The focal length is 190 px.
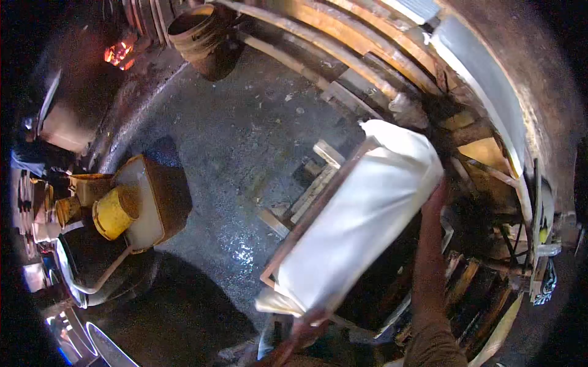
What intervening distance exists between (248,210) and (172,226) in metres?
0.593

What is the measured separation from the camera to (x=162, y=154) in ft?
3.642

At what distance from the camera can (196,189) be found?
1107 mm

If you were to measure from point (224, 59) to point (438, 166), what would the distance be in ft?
4.891

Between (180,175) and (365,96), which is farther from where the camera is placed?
(180,175)

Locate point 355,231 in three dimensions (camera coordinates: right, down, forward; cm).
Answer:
(15.2, 12.7, 50.0)

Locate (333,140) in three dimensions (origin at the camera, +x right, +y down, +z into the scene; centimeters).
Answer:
(21.3, -29.4, 120.0)

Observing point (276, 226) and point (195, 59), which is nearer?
point (276, 226)

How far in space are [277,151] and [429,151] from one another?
89.3 centimetres

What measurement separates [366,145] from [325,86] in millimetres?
544

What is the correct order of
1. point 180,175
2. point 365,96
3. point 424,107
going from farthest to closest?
point 180,175
point 365,96
point 424,107

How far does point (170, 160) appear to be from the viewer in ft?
3.667

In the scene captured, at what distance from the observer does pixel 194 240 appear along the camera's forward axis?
107.4cm

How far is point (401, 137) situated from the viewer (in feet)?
1.749

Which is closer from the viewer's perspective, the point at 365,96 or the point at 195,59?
the point at 365,96

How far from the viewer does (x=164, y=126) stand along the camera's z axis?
1.117 metres

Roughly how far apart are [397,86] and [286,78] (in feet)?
2.528

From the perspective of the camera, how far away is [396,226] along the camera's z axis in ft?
1.478

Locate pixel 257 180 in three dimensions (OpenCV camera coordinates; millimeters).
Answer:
(-269, -33, 1153)

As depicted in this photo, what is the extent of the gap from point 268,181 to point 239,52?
3.423 feet

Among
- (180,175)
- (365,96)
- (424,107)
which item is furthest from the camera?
(180,175)

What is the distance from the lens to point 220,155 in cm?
114.8

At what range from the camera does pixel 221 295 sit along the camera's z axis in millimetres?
1084
